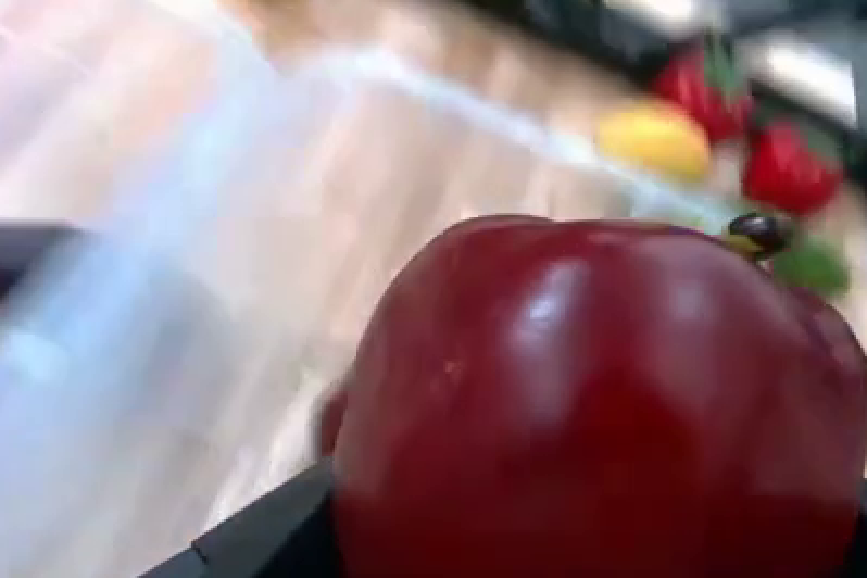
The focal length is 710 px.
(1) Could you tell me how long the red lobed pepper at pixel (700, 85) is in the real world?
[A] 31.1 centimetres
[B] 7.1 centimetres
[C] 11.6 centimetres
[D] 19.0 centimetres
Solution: [B] 7.1 centimetres
